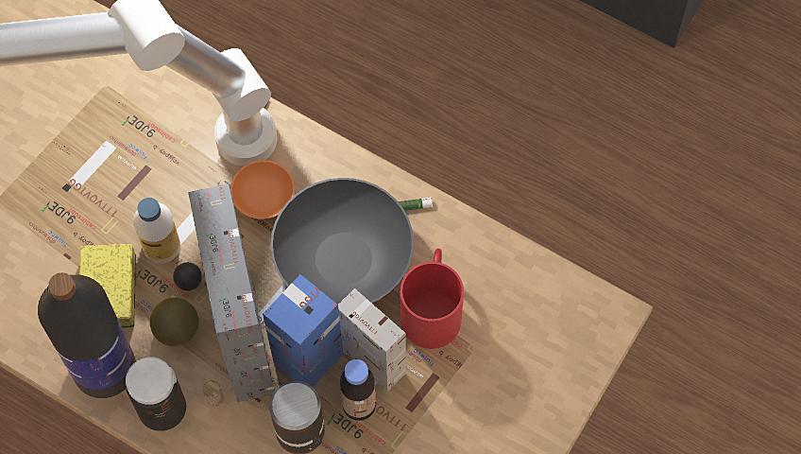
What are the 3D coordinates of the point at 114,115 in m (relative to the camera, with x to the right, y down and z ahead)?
(-0.419, -0.163, 2.425)

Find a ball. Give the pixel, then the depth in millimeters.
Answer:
[187, 276], 2283 millimeters

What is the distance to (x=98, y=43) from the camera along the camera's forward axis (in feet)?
6.543

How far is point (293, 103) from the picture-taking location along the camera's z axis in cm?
339.6

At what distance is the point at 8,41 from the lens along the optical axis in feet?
6.570

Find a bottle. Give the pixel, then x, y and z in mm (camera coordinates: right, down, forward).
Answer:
(156, 231), at (-331, 6, 2242)

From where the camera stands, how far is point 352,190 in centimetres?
233.0

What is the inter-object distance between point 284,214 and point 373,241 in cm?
13.3

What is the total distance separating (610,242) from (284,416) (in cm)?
130.2

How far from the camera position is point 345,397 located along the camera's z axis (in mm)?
2168

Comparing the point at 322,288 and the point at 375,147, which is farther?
the point at 375,147

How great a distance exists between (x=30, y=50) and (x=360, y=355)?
1.939 feet

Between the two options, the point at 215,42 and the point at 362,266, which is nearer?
the point at 362,266

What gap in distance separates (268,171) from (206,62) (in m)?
0.299

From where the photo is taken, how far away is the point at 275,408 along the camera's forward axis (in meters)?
2.120

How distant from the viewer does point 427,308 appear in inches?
90.52

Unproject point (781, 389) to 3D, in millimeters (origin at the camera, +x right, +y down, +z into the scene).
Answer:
(725, 308, 3148)

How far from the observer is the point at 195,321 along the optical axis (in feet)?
7.380
